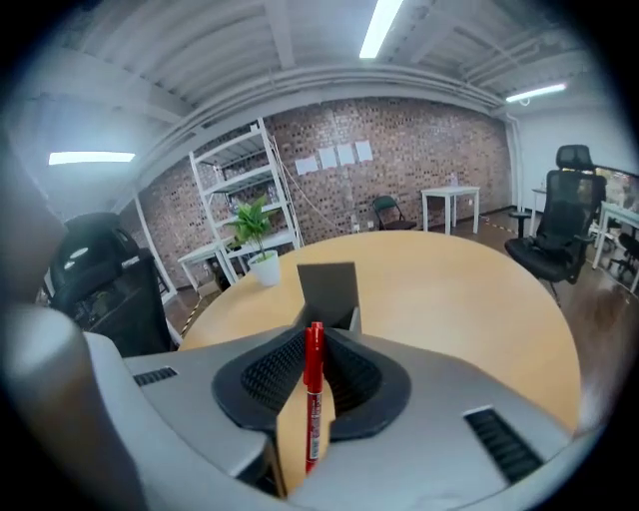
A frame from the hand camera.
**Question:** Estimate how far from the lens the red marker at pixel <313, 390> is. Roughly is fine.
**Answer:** 10cm

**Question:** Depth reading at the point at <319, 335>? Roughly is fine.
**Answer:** 10cm

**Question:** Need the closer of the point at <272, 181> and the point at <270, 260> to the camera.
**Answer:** the point at <270, 260>

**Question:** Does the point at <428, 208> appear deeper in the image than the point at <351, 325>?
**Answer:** yes

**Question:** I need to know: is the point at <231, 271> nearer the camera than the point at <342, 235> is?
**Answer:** yes

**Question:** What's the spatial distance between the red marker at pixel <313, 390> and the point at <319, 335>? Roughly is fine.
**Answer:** 5cm

